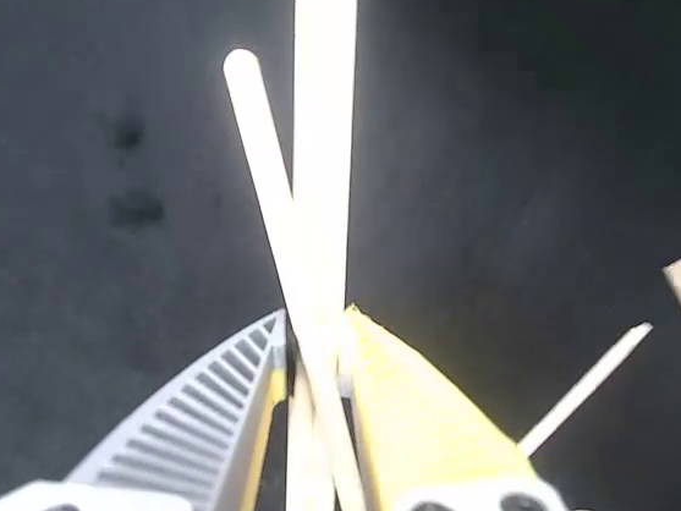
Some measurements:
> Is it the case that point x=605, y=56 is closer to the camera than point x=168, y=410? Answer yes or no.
no
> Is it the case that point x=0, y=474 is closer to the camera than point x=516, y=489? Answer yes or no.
no
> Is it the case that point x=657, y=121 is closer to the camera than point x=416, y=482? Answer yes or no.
no
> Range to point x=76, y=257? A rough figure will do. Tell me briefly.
Roughly 23 cm.
